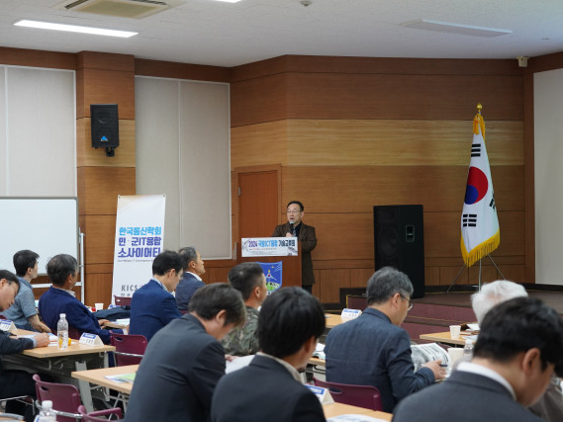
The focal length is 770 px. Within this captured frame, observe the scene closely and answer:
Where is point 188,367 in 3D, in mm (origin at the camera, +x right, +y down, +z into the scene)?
(-365, 614, 3016)

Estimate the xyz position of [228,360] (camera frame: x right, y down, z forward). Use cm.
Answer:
(-27, 74, 382)

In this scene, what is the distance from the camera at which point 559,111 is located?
10832 mm

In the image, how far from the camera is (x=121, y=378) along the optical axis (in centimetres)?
422

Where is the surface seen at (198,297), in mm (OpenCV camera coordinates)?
(-354, 371, 3270)

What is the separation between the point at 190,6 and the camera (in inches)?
319

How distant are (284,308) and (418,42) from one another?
8.20m

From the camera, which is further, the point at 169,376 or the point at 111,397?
the point at 111,397

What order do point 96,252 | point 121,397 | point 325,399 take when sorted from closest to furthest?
point 325,399 → point 121,397 → point 96,252

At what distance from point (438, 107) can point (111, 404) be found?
6898 millimetres

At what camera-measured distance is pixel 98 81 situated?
10379mm

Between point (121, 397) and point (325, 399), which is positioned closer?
point (325, 399)

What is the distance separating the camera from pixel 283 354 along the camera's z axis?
7.88 ft

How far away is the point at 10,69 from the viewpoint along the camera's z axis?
33.3ft

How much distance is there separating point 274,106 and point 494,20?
3307mm

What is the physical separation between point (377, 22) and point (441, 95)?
8.42ft

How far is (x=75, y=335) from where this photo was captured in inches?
239

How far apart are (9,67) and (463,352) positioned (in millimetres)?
7927

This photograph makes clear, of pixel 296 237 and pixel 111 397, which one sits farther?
pixel 296 237

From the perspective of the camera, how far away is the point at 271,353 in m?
2.41

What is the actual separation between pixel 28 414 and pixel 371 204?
6.33m

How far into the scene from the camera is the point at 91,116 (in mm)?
10208

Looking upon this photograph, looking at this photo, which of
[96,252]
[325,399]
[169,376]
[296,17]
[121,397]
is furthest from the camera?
[96,252]
